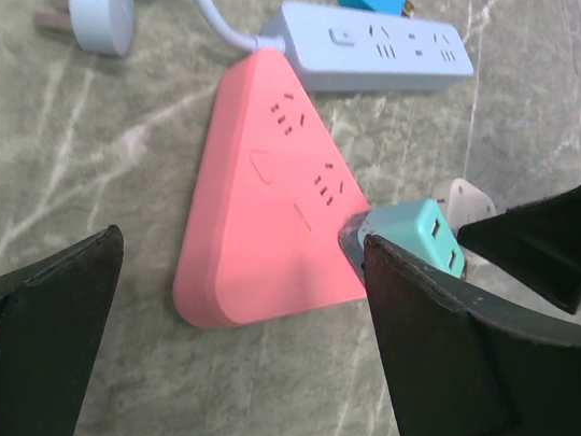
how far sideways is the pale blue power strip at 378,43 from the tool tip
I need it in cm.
Right by 7.8 cm.
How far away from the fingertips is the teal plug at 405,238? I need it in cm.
8.1 cm.
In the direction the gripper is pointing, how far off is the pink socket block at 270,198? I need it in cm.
3.7 cm.
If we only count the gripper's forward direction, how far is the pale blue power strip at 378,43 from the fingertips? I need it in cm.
15.5 cm.
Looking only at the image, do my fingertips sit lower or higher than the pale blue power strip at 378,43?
Lower.
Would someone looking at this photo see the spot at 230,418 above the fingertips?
No.
